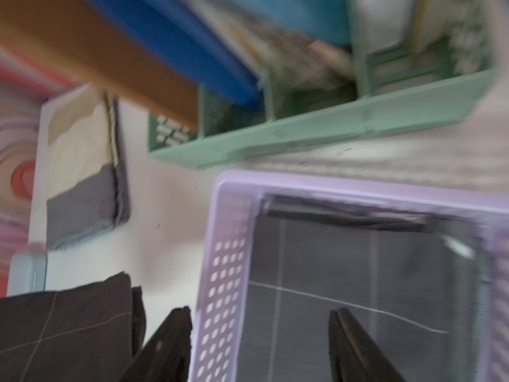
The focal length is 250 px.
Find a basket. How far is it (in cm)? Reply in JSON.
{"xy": [407, 93], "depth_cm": 18.4}
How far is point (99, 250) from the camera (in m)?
0.440
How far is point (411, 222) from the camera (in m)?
0.230
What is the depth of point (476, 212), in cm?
17.4
